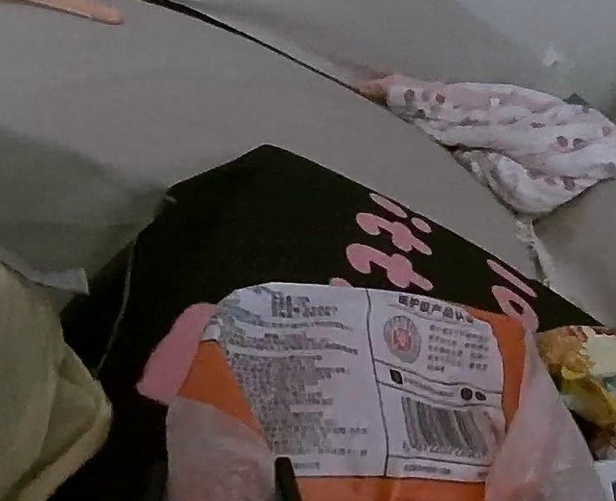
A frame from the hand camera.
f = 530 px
Pixel x=129, y=23 appears at a camera distance of 28.0in.
Relative to the camera, pixel x=167, y=64 is deeper than pixel x=251, y=324 by 19.6in.
Along the optical axis, pixel x=566, y=204 is offset behind pixel x=506, y=396 by 28.8in.
